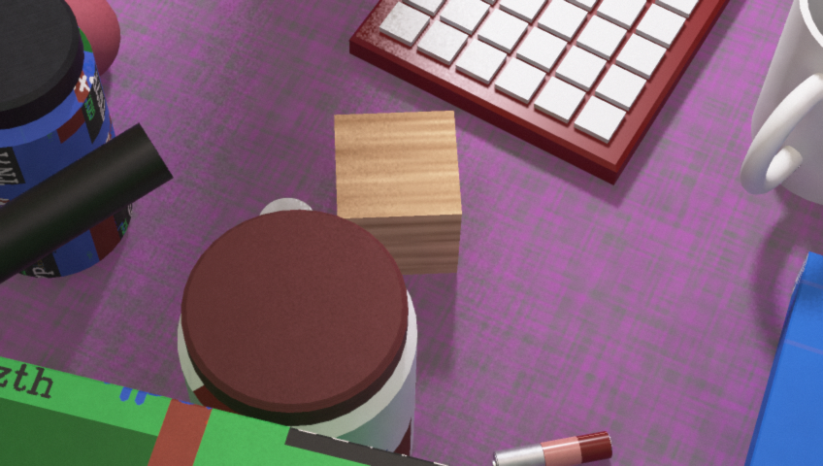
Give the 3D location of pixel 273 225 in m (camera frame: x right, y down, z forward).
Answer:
(-0.045, -0.002, 0.519)

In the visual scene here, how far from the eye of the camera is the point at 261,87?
68.4 centimetres

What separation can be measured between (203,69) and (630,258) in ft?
0.664

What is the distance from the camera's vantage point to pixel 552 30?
2.235ft

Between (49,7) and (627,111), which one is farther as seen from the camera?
(627,111)

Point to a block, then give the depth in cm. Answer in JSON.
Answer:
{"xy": [402, 184], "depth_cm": 60.5}

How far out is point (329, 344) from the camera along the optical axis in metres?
0.498

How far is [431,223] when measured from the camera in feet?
1.983

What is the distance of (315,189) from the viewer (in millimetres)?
659

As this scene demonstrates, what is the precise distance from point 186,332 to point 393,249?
0.138 metres

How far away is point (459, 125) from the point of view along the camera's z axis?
675 mm

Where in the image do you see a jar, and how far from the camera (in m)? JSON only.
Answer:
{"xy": [303, 329], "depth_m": 0.500}

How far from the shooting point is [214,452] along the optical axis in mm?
381

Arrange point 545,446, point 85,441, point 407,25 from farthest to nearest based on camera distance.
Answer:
point 407,25
point 545,446
point 85,441

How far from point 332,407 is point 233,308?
4.6 cm

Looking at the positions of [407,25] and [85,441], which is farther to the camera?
[407,25]

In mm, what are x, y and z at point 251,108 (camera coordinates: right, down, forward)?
(-69, -54, 678)

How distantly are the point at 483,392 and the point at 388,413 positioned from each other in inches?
4.09

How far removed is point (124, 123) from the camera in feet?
2.210
